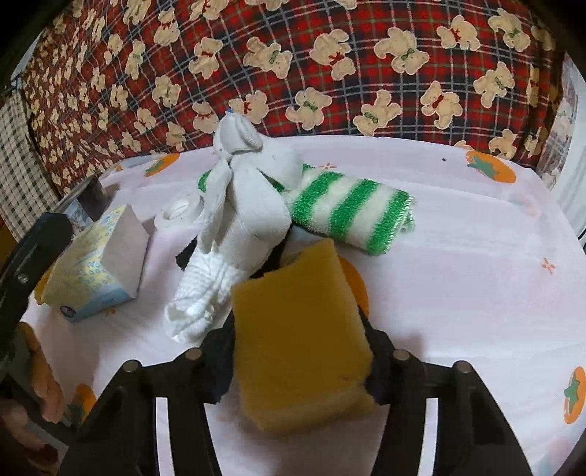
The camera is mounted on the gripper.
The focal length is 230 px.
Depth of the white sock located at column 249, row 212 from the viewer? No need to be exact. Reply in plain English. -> The white sock located at column 249, row 212 appears at a camera distance of 13cm.
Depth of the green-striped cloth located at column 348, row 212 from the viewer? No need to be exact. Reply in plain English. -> The green-striped cloth located at column 348, row 212 appears at a camera distance of 15cm.
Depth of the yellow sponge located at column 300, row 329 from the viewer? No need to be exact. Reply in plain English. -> The yellow sponge located at column 300, row 329 appears at a camera distance of 9cm.
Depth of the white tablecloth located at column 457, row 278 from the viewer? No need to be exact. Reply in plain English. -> The white tablecloth located at column 457, row 278 appears at a camera distance of 13cm.
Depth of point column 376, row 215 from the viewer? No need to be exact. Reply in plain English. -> Point column 376, row 215 appears at a camera distance of 14cm.
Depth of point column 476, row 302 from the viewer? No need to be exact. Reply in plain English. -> Point column 476, row 302 appears at a camera distance of 12cm.
